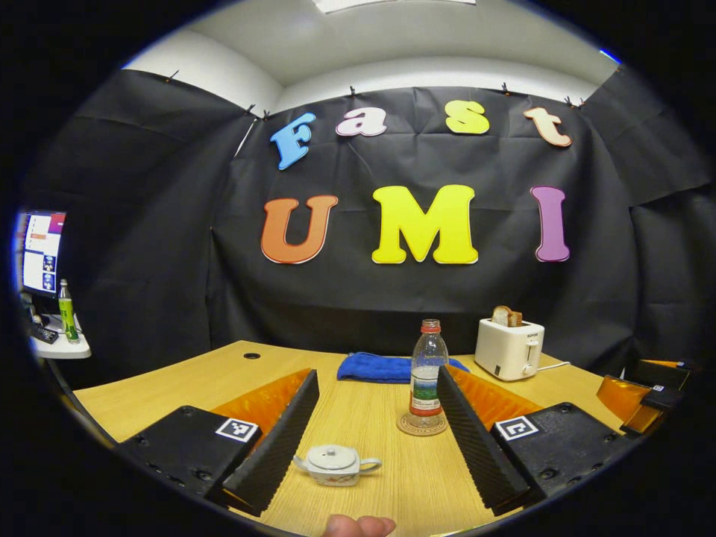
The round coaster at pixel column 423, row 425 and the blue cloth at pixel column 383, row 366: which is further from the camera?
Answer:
The blue cloth.
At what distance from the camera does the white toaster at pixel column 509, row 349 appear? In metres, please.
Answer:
0.416 m.
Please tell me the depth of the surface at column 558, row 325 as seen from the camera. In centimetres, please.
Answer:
54.6 cm.
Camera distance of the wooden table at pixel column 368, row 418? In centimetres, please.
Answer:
34.3 cm.
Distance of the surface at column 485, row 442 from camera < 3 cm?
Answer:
No.
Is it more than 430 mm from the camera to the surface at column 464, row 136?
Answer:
Yes.
